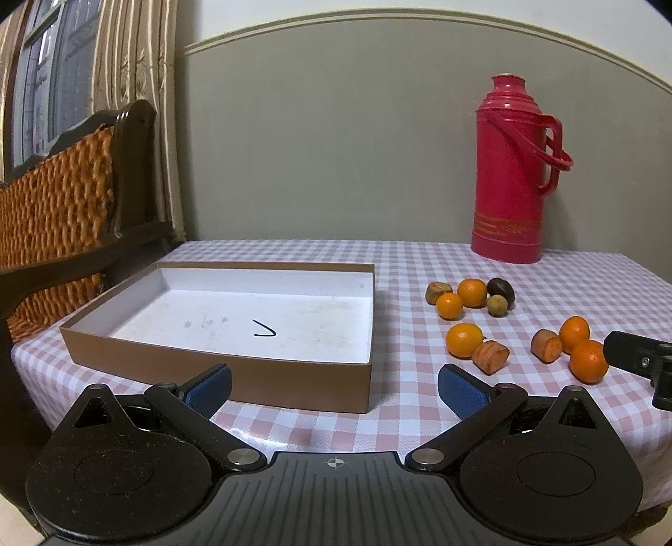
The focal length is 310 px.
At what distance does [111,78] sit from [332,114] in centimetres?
65.9

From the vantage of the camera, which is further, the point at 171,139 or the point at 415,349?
the point at 171,139

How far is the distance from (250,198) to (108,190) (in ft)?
1.17

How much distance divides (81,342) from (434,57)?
784mm

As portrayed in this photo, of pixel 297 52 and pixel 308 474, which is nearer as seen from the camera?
pixel 308 474

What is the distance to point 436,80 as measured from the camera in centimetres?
54.1

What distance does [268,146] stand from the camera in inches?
26.10

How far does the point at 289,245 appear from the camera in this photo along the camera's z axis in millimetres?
646

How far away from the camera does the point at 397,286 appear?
1.420 ft

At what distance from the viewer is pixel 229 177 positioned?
70.6cm

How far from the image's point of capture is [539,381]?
22.4 centimetres

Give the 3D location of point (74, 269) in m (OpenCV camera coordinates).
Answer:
(-0.460, -0.034, 0.413)

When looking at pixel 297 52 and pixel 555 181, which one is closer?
pixel 555 181

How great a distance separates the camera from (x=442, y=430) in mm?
192

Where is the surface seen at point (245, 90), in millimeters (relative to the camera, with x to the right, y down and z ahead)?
(-213, -473, 617)

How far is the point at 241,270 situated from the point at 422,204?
0.43m

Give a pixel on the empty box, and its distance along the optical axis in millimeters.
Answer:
[261, 373], 212 millimeters

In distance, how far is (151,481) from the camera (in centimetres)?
4.6
